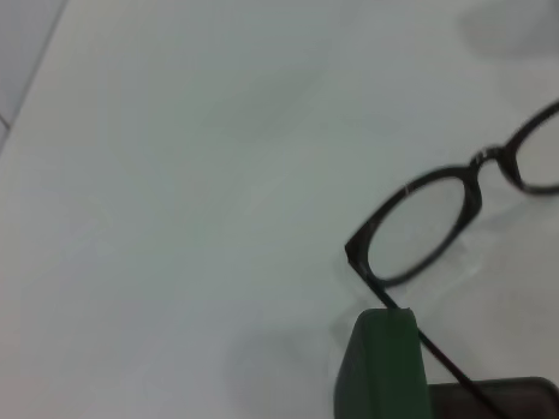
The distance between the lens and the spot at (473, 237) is 13.5 inches.
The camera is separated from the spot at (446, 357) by 12.1 inches.
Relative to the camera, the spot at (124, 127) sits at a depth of 18.3 inches.
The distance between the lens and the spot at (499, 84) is 15.6 inches.
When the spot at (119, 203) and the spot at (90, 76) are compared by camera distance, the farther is the spot at (90, 76).
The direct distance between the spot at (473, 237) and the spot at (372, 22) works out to 7.0 inches.
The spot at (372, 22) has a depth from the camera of 18.1 inches.
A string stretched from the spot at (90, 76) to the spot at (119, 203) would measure 5.2 inches.
